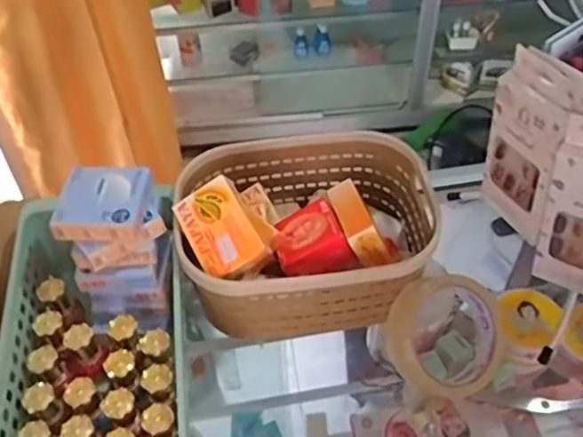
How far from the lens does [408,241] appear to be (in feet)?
1.919

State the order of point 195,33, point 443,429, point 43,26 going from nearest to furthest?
point 443,429
point 43,26
point 195,33

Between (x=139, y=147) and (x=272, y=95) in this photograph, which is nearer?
(x=139, y=147)

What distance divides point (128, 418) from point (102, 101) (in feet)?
3.100

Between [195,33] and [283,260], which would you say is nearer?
[283,260]

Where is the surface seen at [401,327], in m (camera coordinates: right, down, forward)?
(0.087, 0.086, 0.482)

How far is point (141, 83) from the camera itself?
4.861ft

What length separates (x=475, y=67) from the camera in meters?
2.002

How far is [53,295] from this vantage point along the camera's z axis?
19.97 inches

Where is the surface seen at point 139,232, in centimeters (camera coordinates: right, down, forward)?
(-11.9, 1.1, 47.8)

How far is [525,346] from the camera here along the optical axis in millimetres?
689

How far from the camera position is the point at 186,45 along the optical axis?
6.441ft

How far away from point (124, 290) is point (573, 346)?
518mm

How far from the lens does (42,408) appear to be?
0.447m

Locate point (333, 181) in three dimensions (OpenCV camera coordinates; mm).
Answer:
(42, -37, 610)

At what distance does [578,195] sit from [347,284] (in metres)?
0.177

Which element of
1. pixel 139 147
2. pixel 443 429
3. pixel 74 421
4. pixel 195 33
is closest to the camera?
pixel 74 421

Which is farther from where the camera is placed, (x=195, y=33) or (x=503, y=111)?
(x=195, y=33)

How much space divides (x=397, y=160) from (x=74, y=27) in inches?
32.71

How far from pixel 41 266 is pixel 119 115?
833mm

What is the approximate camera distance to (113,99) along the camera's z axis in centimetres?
129.9

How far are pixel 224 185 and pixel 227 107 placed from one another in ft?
5.239

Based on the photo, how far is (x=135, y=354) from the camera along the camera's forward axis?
0.487 meters
